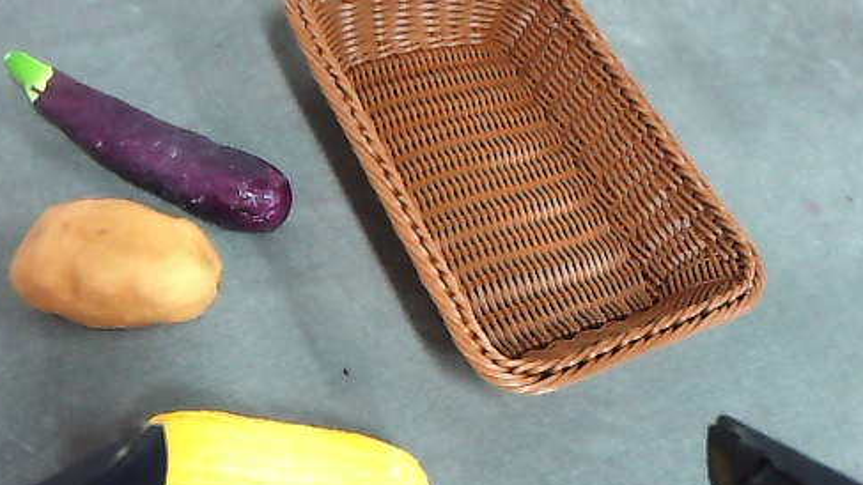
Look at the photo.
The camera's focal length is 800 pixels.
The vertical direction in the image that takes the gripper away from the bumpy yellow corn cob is up.
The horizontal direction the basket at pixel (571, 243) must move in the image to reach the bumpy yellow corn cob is left.
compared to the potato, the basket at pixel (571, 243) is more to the right in this shot.
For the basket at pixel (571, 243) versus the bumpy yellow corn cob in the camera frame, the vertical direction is up.
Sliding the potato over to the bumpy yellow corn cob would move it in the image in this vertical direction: down.
